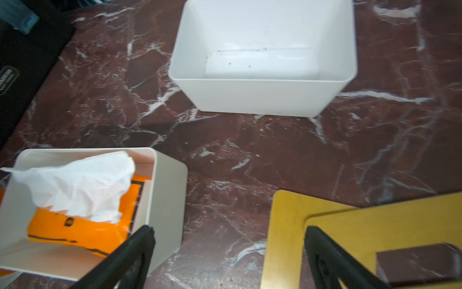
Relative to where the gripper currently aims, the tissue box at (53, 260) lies 20.6cm left and 11.5cm down.
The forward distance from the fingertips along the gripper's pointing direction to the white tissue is 9.0cm.
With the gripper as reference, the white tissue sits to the left.
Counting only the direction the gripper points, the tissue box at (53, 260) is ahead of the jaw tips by 4.9cm.
